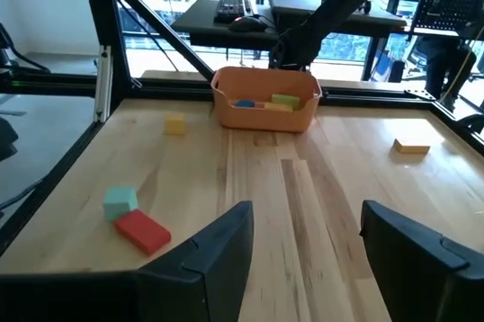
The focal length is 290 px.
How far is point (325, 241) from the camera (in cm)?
36.4
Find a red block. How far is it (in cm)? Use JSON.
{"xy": [138, 228], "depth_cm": 33.2}
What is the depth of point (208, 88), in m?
0.681
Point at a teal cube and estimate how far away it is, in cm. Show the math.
Location: (121, 201)
Edges: (121, 187), (121, 216)
Span in the image = 216 − 187 = 29 px
Actual span ≈ 3.5 cm
Distance = focal length × actual span / span in the image = 290 × 3.5 / 29 = 35.0 cm
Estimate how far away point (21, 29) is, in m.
2.948
